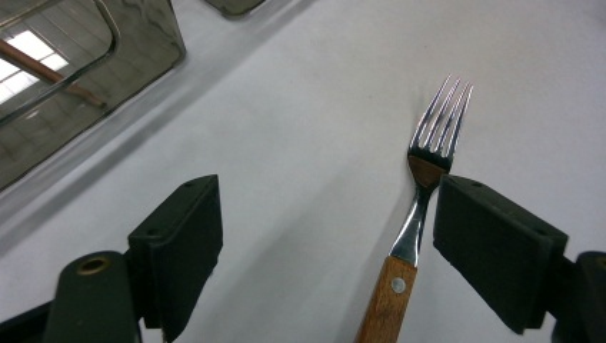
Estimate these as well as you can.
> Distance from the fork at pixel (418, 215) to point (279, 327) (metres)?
0.082 m.
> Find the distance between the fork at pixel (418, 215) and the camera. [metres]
0.151 m.
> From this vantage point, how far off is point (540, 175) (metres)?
0.168 m.
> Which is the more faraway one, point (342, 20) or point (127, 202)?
Point (342, 20).
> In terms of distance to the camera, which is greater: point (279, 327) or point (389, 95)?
Point (389, 95).
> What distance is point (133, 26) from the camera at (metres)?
0.138 m.
